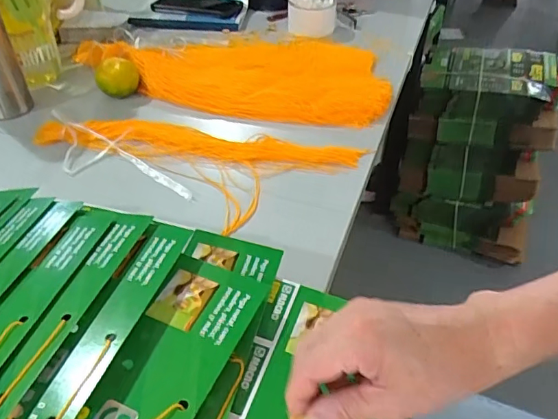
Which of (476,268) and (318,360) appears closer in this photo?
(318,360)

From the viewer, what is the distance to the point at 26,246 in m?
0.39

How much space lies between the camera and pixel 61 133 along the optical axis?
60.9cm

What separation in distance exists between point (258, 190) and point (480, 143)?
3.022 ft

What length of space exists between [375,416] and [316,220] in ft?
0.86

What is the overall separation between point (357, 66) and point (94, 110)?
1.255ft

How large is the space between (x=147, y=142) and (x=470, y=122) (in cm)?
88.7

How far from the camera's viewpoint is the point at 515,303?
0.30m

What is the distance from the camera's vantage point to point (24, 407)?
0.954ft

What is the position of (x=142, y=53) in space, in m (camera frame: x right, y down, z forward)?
(-0.202, -0.230, 0.727)

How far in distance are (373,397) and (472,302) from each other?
0.09 m

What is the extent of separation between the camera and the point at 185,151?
0.60m

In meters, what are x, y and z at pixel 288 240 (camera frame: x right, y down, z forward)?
(0.010, 0.032, 0.501)

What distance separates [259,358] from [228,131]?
14.67 inches

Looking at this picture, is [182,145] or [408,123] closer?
[182,145]

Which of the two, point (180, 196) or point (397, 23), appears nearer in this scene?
point (180, 196)

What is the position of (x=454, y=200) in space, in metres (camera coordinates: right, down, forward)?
(0.491, -0.026, 1.392)

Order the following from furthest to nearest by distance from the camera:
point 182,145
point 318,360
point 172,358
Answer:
1. point 182,145
2. point 172,358
3. point 318,360

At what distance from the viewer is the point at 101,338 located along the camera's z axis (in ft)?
1.06

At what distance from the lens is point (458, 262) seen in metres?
1.48

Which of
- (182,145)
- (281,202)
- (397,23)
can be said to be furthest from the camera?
(397,23)

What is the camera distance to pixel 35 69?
0.71m

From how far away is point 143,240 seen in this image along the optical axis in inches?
15.48
